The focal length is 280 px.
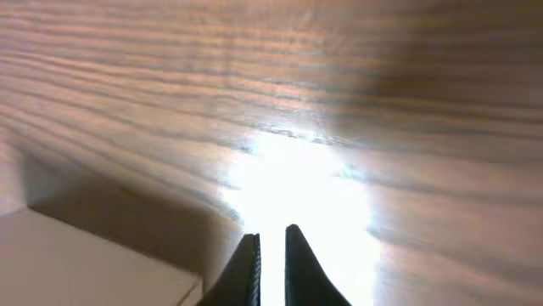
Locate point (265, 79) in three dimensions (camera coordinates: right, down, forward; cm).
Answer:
(-0.1, -3.6, 13.7)

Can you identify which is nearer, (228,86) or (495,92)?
(495,92)

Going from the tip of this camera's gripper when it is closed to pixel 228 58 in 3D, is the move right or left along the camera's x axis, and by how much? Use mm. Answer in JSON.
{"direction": "left", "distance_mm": 20}

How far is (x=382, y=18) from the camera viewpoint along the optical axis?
0.366 ft

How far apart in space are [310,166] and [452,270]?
0.09 metres

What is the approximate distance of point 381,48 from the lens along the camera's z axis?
115 millimetres

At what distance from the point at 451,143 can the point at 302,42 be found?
0.257 feet

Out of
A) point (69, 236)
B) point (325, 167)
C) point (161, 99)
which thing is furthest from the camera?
point (69, 236)

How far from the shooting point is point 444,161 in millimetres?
120

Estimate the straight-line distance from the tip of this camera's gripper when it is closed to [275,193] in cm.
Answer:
6.1

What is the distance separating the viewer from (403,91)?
11.7cm

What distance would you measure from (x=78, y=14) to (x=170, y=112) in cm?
8.2

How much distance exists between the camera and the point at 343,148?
0.13 m

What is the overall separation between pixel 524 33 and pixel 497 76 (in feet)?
0.05

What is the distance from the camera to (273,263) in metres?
0.17

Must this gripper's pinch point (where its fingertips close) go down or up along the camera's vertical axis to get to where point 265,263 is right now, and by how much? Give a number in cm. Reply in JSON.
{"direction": "down", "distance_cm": 3.6}

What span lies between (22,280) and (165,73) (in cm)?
16.7

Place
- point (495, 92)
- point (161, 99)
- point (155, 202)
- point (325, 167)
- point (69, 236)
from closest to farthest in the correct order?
1. point (495, 92)
2. point (325, 167)
3. point (161, 99)
4. point (155, 202)
5. point (69, 236)

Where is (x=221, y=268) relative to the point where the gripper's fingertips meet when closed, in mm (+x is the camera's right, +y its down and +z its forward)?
(-33, 45, 93)

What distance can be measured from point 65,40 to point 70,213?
141 millimetres

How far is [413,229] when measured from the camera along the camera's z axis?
0.13 m

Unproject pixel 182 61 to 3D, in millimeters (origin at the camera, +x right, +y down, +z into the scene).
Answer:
(-47, -49, 150)

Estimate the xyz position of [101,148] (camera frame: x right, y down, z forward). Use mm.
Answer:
(-119, -2, 193)

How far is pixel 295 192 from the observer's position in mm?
150

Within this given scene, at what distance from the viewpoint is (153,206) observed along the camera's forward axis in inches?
7.59

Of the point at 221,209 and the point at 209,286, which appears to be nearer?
the point at 221,209
